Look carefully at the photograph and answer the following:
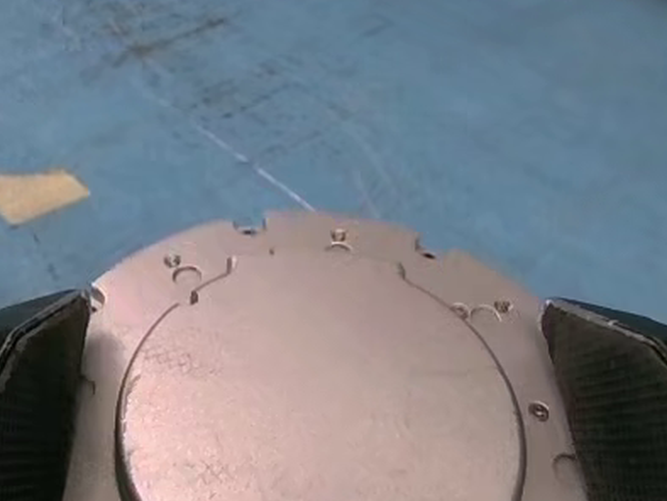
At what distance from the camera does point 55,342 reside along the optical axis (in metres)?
0.083

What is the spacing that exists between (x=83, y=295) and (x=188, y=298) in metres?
0.016

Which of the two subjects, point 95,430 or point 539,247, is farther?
point 539,247

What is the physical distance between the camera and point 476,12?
294mm

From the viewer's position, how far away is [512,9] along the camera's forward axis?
0.984 feet

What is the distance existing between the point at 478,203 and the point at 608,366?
11.3 centimetres

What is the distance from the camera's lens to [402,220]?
7.46 inches

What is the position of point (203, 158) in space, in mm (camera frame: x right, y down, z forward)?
(-40, -28, 202)

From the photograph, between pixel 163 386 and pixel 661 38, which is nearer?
pixel 163 386

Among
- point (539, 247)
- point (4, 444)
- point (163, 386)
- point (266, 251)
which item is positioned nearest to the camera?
point (4, 444)

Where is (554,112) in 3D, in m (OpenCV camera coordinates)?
(0.074, -0.047, 0.240)

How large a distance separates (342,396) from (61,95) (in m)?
0.176

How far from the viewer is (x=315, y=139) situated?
214 mm

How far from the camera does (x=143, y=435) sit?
0.081m

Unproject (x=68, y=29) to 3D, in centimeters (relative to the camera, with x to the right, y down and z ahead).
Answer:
(-10.4, -8.7, 25.2)

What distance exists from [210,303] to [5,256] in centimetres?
9.3

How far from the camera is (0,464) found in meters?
0.065

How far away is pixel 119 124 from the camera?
0.210 m

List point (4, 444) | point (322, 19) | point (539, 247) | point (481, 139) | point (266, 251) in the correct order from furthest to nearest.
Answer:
point (322, 19)
point (481, 139)
point (539, 247)
point (266, 251)
point (4, 444)

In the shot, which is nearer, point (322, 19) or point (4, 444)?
point (4, 444)

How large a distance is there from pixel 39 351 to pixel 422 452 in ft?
0.158

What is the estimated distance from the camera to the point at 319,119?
8.78 inches

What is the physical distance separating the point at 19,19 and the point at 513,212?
7.97 inches
